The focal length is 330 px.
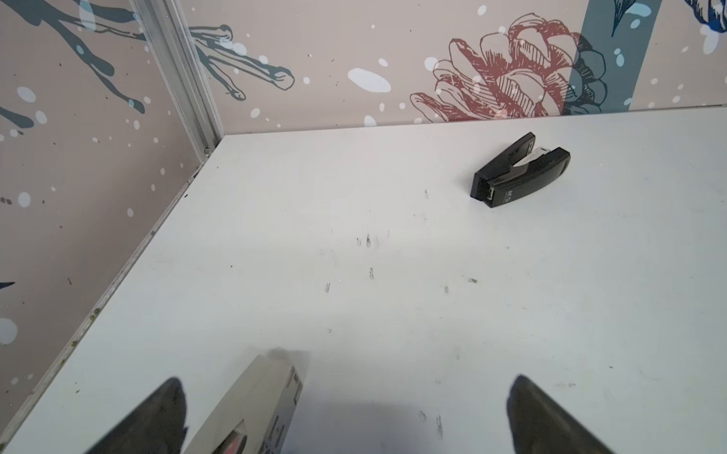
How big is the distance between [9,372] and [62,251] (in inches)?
4.03

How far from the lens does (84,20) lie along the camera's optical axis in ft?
1.05

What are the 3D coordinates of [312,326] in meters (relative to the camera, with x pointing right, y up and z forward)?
(-0.041, -0.072, 0.261)

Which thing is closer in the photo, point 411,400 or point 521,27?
point 411,400

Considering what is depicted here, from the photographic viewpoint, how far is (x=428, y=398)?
0.22 meters

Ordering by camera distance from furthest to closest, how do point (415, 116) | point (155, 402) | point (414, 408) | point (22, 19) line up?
point (415, 116), point (22, 19), point (414, 408), point (155, 402)

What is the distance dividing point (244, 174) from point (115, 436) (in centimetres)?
37.4

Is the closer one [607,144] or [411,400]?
[411,400]

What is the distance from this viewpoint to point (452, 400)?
0.22 m

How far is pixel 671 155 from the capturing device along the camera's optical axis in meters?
0.38

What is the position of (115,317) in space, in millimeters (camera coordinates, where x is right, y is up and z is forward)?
(-217, -73, 278)

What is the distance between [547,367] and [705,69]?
488 millimetres

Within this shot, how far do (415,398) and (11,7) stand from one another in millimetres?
444

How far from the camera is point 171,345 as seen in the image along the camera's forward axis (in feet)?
0.84

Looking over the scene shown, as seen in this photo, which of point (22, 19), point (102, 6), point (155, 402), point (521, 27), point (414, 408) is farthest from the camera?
point (521, 27)

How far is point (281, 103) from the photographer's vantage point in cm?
49.8

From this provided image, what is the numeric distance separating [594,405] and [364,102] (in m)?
0.42

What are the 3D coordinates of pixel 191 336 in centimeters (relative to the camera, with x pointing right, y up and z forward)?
(-13.9, -8.2, 26.1)

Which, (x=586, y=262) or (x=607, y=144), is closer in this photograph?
(x=586, y=262)

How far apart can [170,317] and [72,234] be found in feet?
0.51

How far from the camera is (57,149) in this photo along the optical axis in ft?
0.98

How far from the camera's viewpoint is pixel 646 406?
0.697 feet

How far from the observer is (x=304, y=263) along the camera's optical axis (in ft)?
1.00
